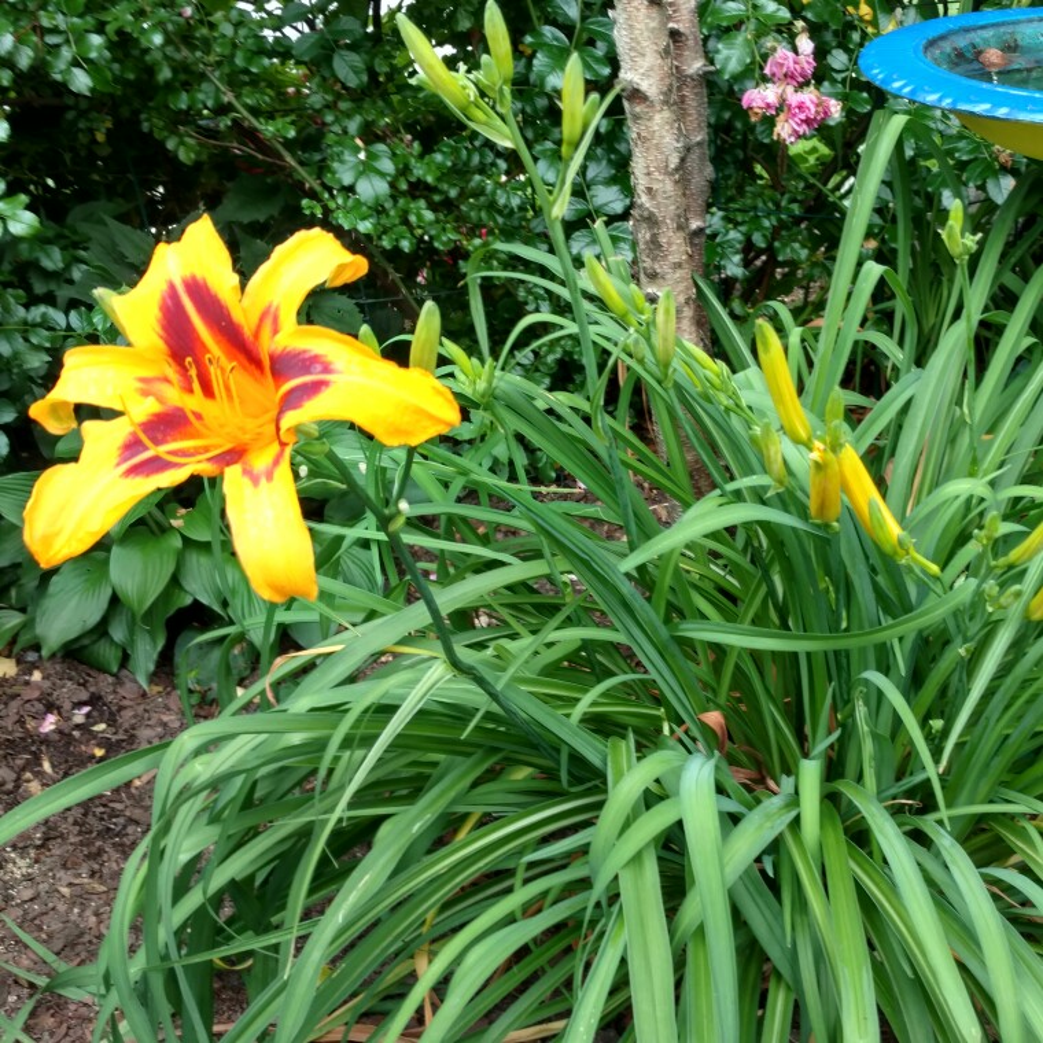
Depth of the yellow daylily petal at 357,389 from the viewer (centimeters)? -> approximately 72.9 centimeters
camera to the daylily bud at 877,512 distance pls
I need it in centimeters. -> approximately 80.1 centimeters
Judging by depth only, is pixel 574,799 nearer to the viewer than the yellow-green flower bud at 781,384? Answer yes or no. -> no
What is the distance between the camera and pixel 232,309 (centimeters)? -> approximately 79.8 centimeters
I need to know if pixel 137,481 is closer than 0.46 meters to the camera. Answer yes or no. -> no
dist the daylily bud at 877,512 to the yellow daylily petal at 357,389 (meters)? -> approximately 0.244 meters
